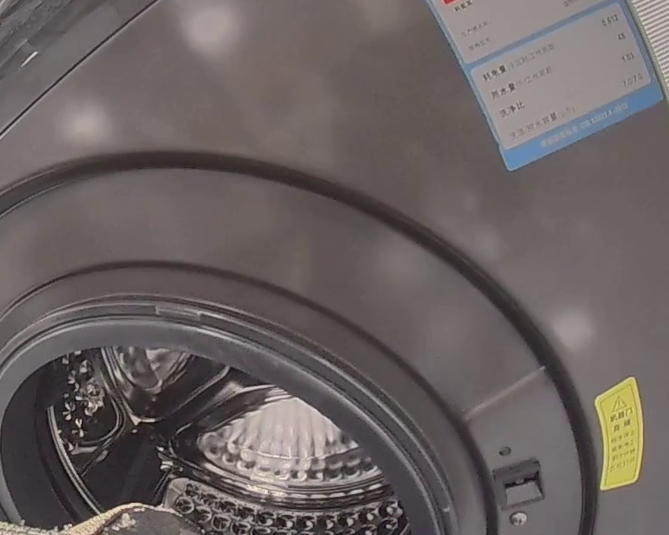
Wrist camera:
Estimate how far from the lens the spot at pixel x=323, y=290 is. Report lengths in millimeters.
Roughly 190 mm.
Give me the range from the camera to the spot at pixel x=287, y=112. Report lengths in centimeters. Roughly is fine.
I'd say 16 cm.
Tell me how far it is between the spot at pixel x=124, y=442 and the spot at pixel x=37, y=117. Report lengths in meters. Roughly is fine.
It comes to 0.51 m.
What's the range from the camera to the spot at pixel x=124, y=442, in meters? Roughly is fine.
About 0.54 m.
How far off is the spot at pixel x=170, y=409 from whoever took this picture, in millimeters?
The spot at pixel x=170, y=409 sits about 564 mm away.
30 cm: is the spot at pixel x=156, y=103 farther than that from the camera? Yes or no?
No
